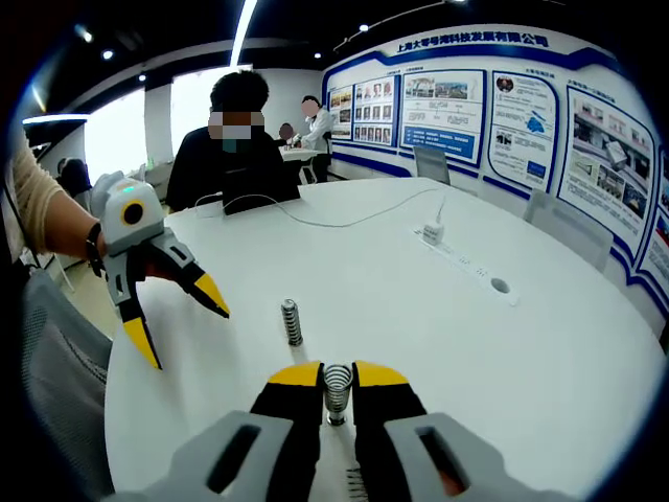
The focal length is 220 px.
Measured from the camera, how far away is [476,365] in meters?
0.186

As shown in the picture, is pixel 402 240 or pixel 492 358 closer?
pixel 492 358

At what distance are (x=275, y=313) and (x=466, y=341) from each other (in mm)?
233

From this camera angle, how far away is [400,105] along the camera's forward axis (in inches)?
86.63

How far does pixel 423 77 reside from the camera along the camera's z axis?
1725 millimetres

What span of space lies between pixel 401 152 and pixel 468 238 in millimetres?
2489

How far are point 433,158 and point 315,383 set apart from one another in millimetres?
2123

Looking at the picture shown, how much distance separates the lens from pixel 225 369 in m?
0.180

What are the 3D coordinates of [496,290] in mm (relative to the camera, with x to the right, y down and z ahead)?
(258, 51, 292)

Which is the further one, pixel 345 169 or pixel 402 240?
pixel 345 169

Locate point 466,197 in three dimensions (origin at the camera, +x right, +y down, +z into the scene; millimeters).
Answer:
(543, -262, 796)

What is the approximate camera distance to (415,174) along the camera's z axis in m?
2.442

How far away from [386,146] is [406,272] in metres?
2.911

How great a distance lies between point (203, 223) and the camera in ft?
1.620

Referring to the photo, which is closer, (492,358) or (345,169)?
(492,358)

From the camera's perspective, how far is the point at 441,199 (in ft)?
2.324

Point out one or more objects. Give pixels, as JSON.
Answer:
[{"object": "gripped spring", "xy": [335, 386]}]

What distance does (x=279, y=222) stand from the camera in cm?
48.7
